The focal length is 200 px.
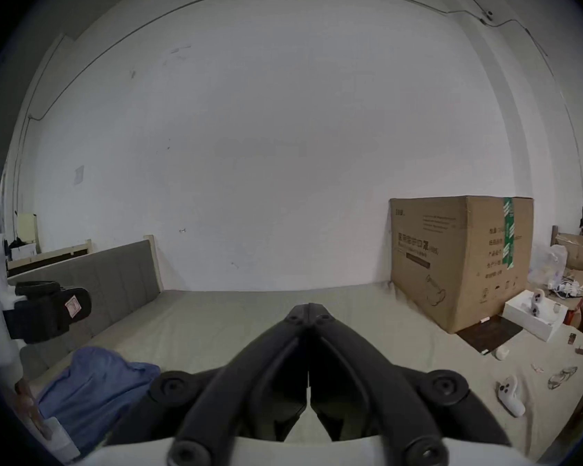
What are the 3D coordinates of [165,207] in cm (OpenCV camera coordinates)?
(-81.6, -15.9, 110.2)

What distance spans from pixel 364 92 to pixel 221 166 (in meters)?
0.98

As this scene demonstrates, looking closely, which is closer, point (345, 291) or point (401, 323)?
point (401, 323)

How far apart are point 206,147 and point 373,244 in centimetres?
114.6

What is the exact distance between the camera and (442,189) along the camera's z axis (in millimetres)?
988

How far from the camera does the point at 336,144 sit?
1006 millimetres

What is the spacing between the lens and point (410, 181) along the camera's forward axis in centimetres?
100.6

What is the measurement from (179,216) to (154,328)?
26.74 inches

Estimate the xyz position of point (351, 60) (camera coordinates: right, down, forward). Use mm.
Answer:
(373, -1129, 913)

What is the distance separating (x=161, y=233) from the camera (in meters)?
1.13

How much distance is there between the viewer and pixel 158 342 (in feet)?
1.94

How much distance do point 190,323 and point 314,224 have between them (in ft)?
2.65

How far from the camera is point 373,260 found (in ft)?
3.54

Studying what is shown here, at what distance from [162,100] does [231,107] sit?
1.969ft

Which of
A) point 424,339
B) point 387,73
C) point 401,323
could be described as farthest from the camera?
point 387,73

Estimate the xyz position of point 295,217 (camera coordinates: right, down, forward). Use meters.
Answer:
(0.020, -0.083, 1.070)

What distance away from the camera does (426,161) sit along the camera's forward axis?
3.199 ft

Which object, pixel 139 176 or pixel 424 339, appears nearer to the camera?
pixel 424 339

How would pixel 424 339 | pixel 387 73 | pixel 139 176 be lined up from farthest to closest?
pixel 139 176, pixel 387 73, pixel 424 339

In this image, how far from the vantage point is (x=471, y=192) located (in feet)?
3.15

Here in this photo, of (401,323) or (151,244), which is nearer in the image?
(401,323)

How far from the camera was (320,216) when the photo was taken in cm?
106.3

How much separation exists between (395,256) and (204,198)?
116.4cm
